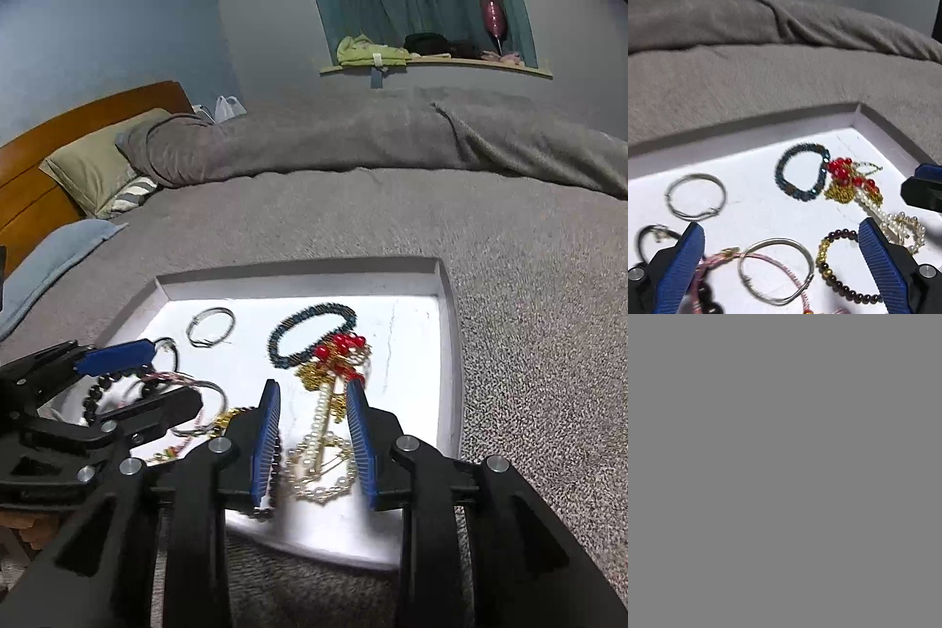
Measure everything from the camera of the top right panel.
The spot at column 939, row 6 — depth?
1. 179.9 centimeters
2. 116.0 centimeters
2.

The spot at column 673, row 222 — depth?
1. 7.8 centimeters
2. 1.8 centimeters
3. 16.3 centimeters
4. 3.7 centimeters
3.

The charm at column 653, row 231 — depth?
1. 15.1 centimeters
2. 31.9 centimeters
1.

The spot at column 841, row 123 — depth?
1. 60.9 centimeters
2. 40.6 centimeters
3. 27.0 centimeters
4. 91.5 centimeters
3.

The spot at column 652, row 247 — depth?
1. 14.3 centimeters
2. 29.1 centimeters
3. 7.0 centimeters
1.

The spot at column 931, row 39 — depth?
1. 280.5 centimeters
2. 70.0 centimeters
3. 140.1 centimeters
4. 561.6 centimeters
2.

